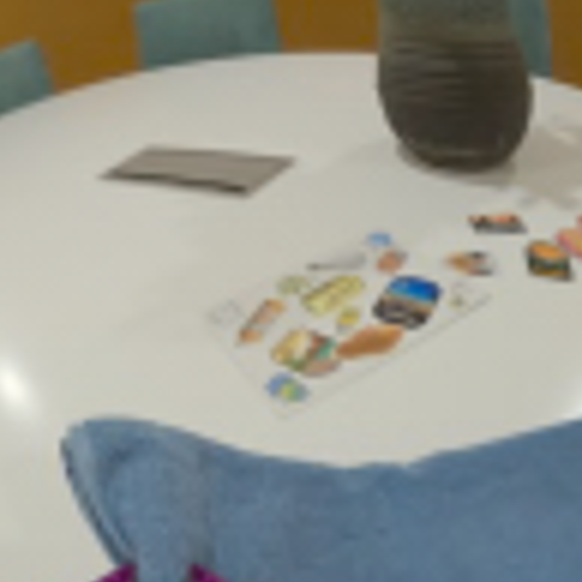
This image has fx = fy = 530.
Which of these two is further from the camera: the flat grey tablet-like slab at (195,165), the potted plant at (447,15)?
The flat grey tablet-like slab

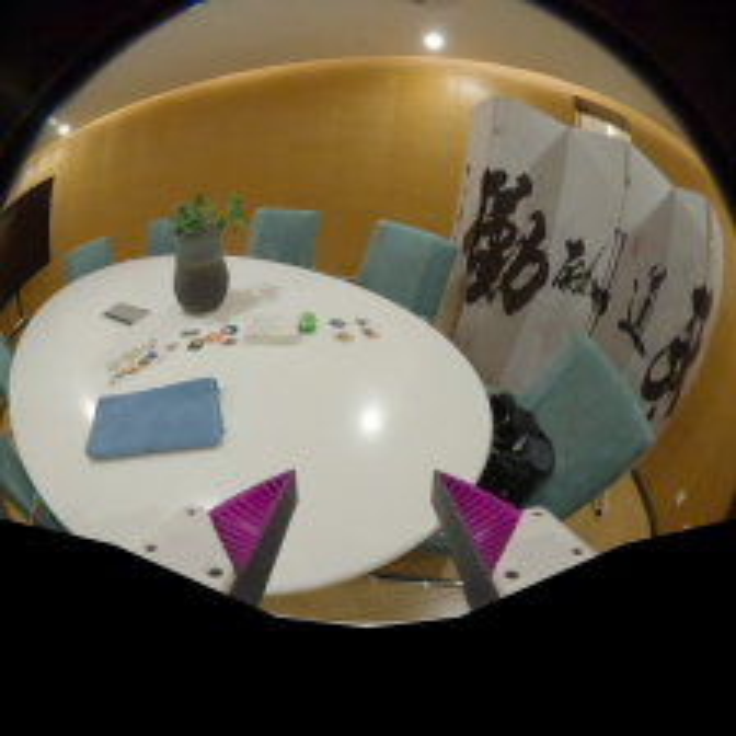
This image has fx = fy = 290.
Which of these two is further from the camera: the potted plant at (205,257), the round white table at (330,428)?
The potted plant

